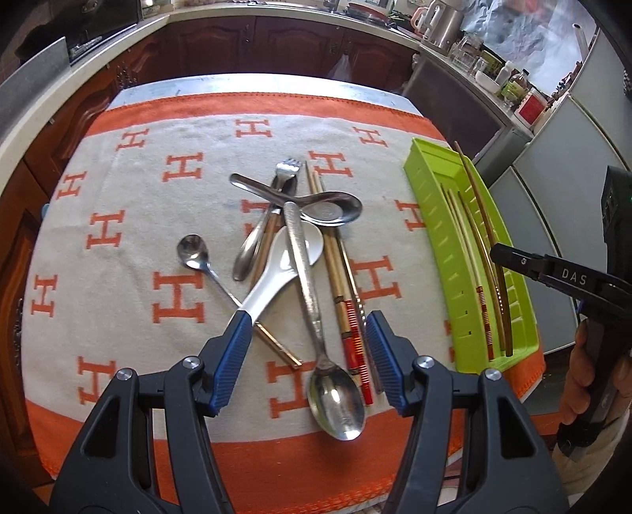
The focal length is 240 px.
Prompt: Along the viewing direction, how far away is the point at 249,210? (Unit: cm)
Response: 22.8cm

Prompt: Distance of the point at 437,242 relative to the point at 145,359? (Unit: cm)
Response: 30.6cm

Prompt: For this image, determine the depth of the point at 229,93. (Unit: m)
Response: 0.329m

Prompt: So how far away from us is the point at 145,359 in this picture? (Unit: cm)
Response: 14.3cm

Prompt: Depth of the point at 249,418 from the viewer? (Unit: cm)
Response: 14.2cm

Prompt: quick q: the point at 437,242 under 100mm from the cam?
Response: Nope

